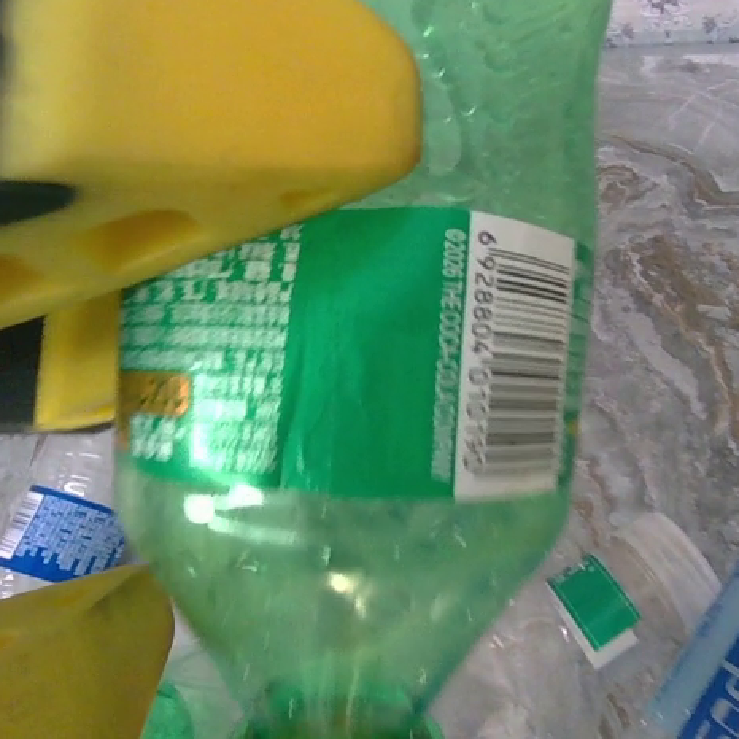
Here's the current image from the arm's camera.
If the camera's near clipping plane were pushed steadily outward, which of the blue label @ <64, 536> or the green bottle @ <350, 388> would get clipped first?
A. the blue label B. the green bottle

B

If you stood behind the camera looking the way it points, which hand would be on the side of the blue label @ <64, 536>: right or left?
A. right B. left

B

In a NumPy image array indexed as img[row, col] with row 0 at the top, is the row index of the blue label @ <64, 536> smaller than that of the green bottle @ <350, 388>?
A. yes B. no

B

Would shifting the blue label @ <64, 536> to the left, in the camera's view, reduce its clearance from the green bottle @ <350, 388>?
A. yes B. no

B

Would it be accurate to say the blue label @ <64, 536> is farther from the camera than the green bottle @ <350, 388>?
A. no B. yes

B

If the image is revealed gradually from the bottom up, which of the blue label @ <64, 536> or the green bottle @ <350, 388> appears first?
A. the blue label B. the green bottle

A

